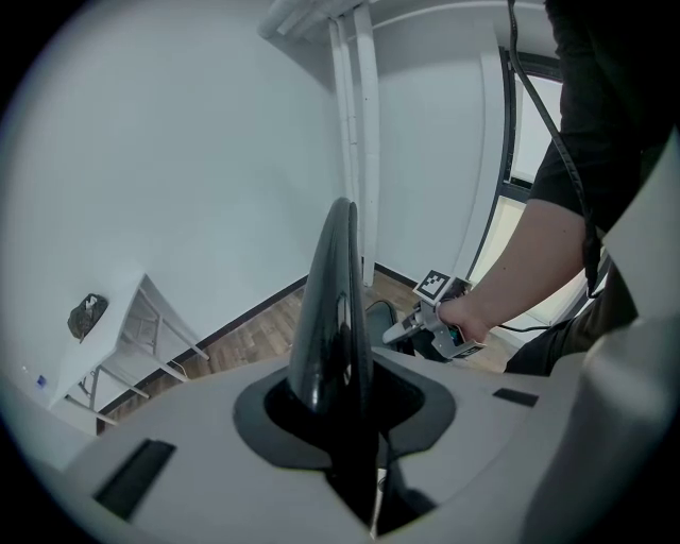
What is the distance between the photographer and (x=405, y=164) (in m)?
0.886

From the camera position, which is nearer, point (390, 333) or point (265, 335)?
point (390, 333)

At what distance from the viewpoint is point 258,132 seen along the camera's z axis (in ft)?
2.454

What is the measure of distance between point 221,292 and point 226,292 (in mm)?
39

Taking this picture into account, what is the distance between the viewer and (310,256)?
145.3cm

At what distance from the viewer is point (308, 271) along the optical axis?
1497mm

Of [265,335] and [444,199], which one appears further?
[265,335]

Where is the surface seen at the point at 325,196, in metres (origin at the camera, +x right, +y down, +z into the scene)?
(-0.138, -0.643, 1.296)

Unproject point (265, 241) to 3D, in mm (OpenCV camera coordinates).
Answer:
(-562, -216, 1103)

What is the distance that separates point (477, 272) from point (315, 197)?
1448 mm

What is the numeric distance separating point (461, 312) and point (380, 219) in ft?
3.734

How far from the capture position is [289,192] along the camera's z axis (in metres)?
1.074

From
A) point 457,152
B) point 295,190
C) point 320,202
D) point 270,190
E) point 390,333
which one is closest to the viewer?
point 390,333

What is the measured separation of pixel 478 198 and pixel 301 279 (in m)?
1.456

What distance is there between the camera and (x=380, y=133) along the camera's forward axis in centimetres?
86.7

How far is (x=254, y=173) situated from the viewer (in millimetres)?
857

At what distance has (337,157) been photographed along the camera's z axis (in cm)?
120.1
